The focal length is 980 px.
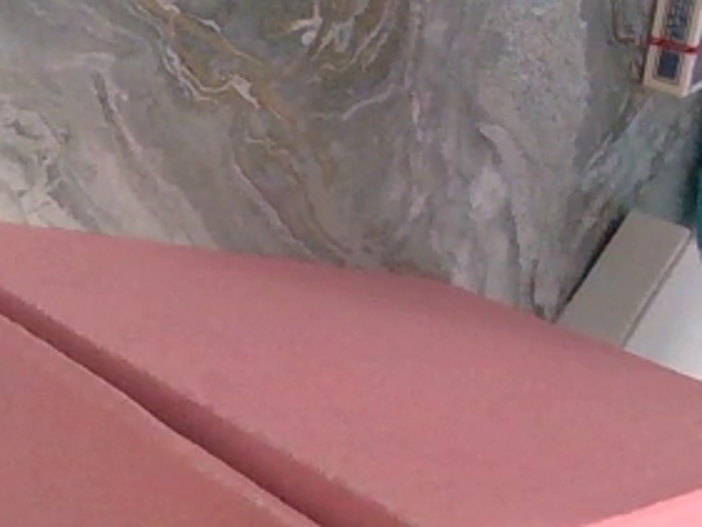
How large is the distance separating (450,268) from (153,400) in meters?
0.210

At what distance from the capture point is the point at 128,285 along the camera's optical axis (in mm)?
171

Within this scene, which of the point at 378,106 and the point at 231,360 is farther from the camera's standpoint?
the point at 378,106

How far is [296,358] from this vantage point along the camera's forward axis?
156mm

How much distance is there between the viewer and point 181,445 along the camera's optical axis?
0.113 m

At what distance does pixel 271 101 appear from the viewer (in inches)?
9.20

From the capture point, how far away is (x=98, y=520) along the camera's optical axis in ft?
0.395

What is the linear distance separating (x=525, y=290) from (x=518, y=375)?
181 millimetres

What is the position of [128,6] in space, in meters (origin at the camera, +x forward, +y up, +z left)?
(0.195, 0.051, 0.044)

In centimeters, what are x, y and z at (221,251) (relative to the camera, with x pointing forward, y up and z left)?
(24.0, 0.3, 3.1)

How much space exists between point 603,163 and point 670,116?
0.168 feet

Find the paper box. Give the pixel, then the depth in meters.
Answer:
(383, 398), 0.145 meters

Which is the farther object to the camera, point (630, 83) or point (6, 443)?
point (630, 83)

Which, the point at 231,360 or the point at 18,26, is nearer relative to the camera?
the point at 231,360

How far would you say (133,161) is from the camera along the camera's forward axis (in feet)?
0.691

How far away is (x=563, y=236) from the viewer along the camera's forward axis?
375 millimetres

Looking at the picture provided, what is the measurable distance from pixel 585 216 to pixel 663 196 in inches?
2.72

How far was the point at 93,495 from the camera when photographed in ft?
0.398
